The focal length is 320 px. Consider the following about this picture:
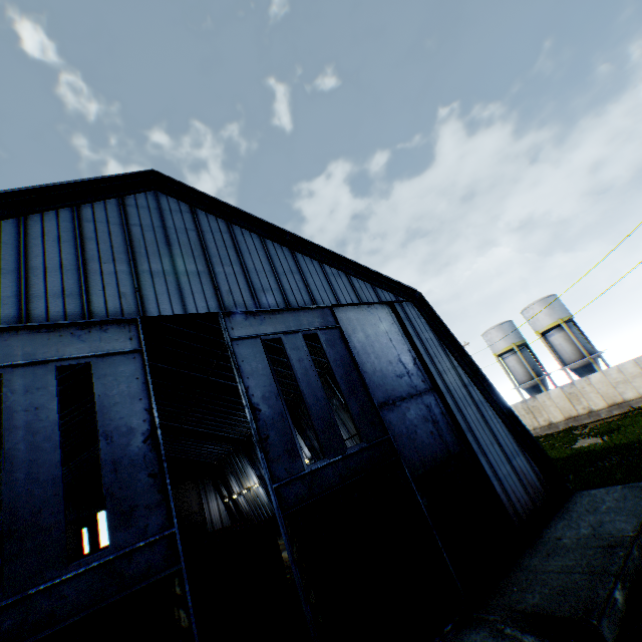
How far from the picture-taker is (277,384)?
10.1m

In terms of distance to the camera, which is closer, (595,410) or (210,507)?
(595,410)

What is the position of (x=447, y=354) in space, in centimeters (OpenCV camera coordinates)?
(618, 164, 1563)

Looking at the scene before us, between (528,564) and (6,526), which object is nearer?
(6,526)

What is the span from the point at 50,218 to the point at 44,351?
15.0 feet

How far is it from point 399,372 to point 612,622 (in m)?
8.33

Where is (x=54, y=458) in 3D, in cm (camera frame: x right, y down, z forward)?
(-555, 288, 669)

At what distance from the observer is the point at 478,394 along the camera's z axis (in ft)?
49.6

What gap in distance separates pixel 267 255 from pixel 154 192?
474 cm

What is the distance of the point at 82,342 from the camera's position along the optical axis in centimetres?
810

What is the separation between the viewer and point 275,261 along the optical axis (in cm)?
1329

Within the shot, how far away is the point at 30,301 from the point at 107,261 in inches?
88.6

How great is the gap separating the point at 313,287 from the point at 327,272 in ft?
4.59

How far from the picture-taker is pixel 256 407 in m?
9.37

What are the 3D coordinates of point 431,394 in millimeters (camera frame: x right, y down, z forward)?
(4670, 3106, 13523)

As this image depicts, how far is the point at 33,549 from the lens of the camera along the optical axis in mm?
5898

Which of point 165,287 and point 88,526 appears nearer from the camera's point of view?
point 165,287

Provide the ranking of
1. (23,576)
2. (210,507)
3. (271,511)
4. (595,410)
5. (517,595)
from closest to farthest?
(23,576) < (517,595) < (595,410) < (271,511) < (210,507)

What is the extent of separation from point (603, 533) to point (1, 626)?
15.0 meters

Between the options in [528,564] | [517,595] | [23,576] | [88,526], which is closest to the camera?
[23,576]

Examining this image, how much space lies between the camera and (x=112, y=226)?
34.4ft

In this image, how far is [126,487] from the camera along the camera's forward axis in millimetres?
7012

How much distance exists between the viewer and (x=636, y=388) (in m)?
26.5
